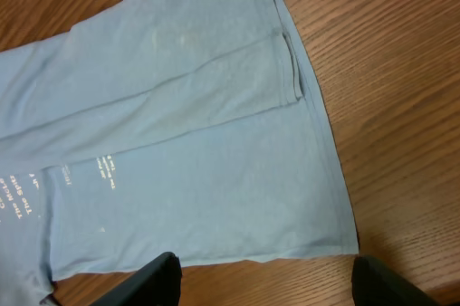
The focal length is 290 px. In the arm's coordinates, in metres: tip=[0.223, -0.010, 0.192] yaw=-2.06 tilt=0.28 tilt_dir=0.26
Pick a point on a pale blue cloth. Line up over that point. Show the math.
Pale blue cloth: pixel (156, 108)
Where the gripper would land: (306, 152)
Gap right in the picture ≈ -0.159 m
Gap up in the picture ≈ 0.042 m
Picture right, in the arm's axes = (cos(yaw), sin(yaw)) = (cos(-2.06), sin(-2.06)) = (-0.470, -0.883)
Picture up, in the arm's axes = (-sin(yaw), cos(yaw)) = (0.883, -0.470)
Move = gap right * picture right + gap up * picture up = -0.159 * (-0.470, -0.883) + 0.042 * (0.883, -0.470) = (0.112, 0.121) m
Goal = tip + move = (0.223, -0.010) + (0.112, 0.121) = (0.335, 0.111) m
Distance to move = sqrt(0.112^2 + 0.121^2) = 0.165 m
Already lined up (within 0.02 m)? 0.165 >= 0.02, so no
